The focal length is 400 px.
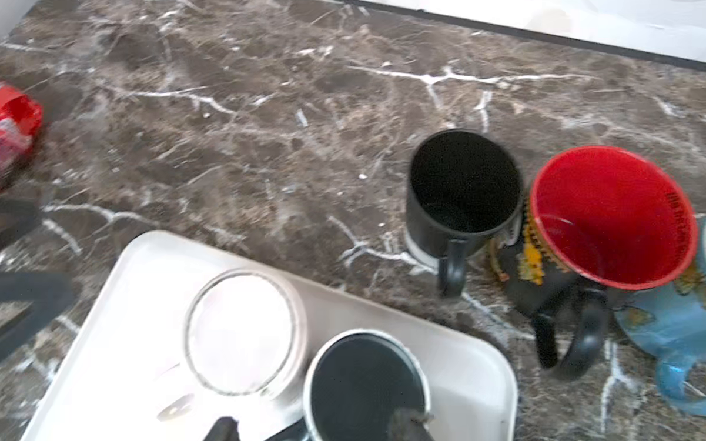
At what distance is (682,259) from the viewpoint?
280 mm

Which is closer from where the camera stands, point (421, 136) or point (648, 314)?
point (648, 314)

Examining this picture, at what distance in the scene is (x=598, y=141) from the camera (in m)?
0.45

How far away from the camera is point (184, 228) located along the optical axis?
406 millimetres

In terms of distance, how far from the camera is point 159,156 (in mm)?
441

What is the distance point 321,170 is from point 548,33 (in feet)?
1.17

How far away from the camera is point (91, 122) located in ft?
1.51

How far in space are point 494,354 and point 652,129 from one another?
11.88 inches

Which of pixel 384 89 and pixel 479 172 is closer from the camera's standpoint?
pixel 479 172

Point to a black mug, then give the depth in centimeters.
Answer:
(365,400), 25.4 centimeters

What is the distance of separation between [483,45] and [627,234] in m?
0.28

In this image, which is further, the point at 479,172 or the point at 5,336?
the point at 479,172

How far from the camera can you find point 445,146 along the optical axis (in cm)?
34.0

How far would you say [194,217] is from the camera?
0.41 metres

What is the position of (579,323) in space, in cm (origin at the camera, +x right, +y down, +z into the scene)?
(14.6, 6.2, 27.6)

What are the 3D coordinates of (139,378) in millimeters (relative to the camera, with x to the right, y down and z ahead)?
(-195, 134, 344)

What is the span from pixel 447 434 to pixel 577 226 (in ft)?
0.69

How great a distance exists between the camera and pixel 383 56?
0.50 m
